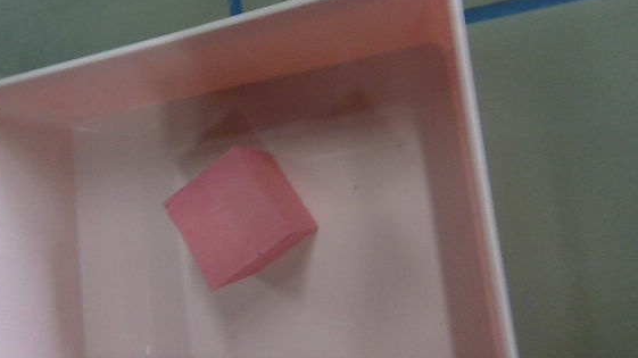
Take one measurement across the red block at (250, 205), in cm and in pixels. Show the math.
Real size: about 7.7 cm
Edges: (188, 247), (287, 181)
Apparent size = sqrt((287 - 188)^2 + (247 - 181)^2) = 119 px
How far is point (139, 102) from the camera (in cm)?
40.8
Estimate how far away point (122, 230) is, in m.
0.412
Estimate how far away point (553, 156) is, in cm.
30.9
